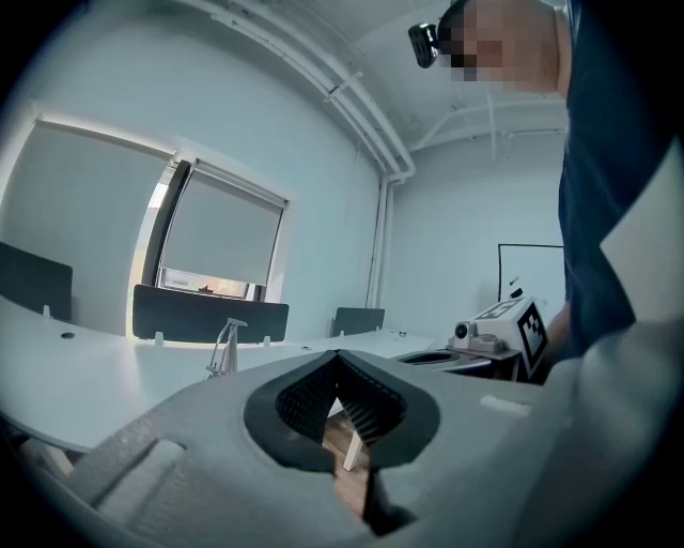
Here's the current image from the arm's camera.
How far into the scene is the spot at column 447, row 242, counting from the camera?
Around 1.60 m.
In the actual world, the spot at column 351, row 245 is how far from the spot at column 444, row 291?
Around 1.11 m.
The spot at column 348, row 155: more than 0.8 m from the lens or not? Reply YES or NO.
YES.
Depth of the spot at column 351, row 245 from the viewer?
Around 1.55 m.
